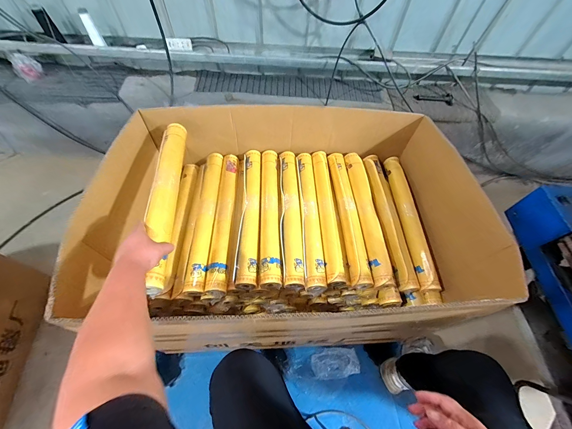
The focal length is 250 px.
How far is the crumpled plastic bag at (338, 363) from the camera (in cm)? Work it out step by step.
Edge pixels: (310, 365), (359, 361)
True size: about 18.1 cm
Size in the image = sqrt((359 - 310)^2 + (365 - 361)^2) = 49 px
Depth = focal length * true size / size in the image = 250 * 18.1 / 49 = 92.3 cm
